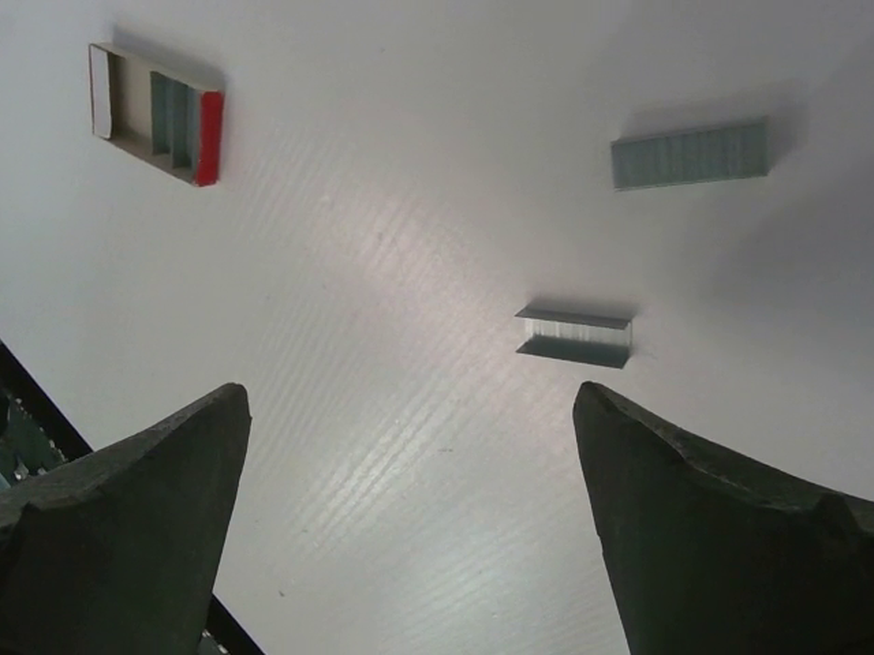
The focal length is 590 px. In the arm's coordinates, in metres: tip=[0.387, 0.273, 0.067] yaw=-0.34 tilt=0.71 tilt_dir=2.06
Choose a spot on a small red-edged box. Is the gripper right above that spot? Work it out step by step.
Small red-edged box: pixel (157, 109)
Where the gripper would land: (502, 320)
Gap right in the picture ≈ -0.150 m
Gap up in the picture ≈ 0.059 m
Picture right, in the arm's axes = (cos(yaw), sin(yaw)) = (cos(-0.34), sin(-0.34)) = (0.943, -0.333)
Picture up, in the arm's axes = (-sin(yaw), cos(yaw)) = (0.333, 0.943)
Move = gap right × picture right + gap up × picture up = -0.150 × (0.943, -0.333) + 0.059 × (0.333, 0.943) = (-0.122, 0.106) m
Target = tip + move = (0.387, 0.273) + (-0.122, 0.106) = (0.265, 0.379) m
Distance to move = √((-0.122)² + 0.106²) = 0.162 m
Lined up (within 0.02 m)? 0.162 ≥ 0.02, so no
